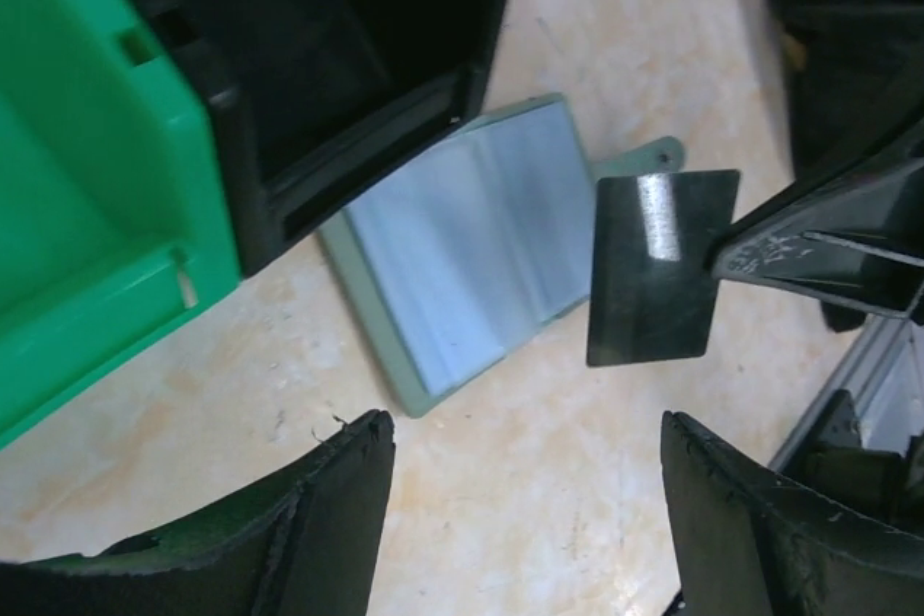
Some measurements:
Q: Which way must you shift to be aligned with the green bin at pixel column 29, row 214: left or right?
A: Left
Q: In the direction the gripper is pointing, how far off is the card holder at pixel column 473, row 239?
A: Approx. 13.5 centimetres
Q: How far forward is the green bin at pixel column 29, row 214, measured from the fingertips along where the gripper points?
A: Approx. 5.8 centimetres
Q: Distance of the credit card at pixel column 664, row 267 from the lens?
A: Approx. 24.1 centimetres
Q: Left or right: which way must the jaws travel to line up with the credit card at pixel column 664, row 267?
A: Right
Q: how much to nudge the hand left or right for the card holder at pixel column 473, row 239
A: 2.3 centimetres to the left
